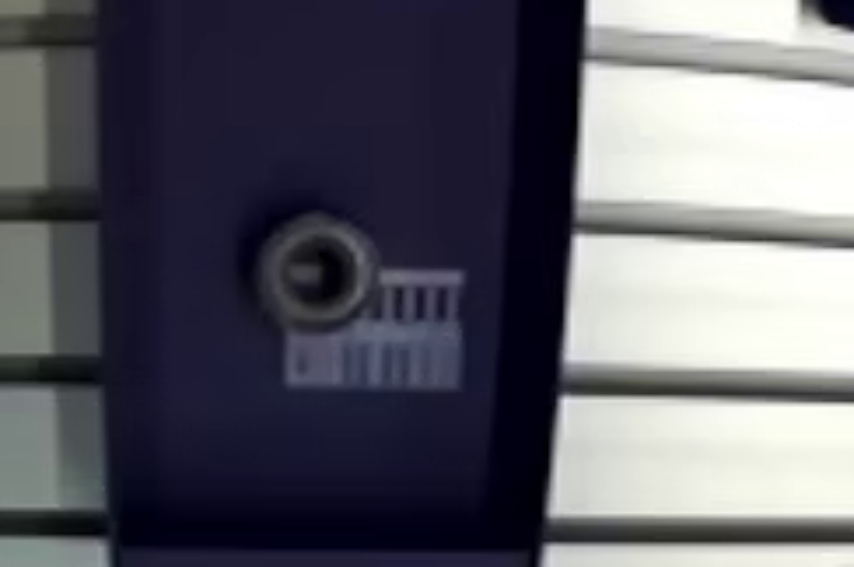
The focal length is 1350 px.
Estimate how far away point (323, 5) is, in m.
0.348
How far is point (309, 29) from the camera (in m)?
0.350
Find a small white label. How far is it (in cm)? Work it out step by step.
Location: (397, 355)
Edges: (374, 292), (374, 390)
Size in pixels = 390 - 292 = 98 px
Real size: about 2.9 cm
Distance from the camera = focal length * real size / size in pixels = 1350 * 2.9 / 98 = 39.9 cm
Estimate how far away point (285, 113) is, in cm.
35.9
